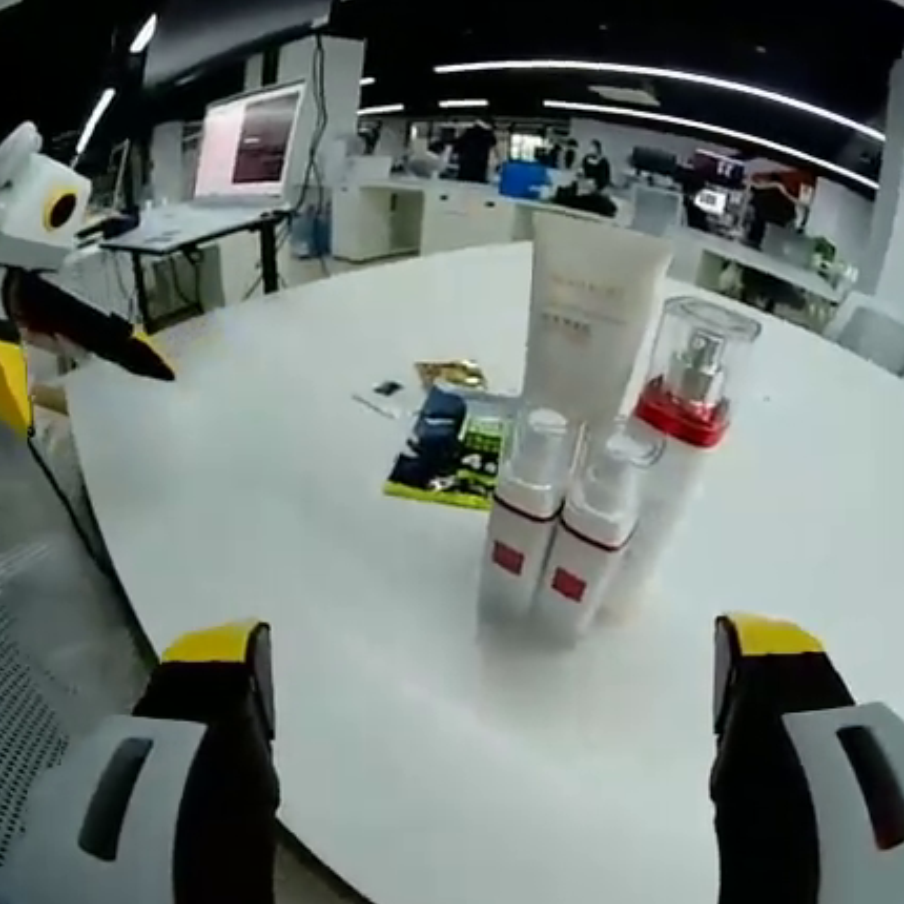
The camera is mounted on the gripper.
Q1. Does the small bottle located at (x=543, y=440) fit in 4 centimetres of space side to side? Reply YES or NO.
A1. YES.

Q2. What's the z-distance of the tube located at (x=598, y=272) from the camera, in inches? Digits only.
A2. 6.8

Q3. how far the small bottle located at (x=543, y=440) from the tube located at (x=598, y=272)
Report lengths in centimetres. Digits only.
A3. 7.3

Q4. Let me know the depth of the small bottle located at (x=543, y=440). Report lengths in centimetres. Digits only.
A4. 16.4

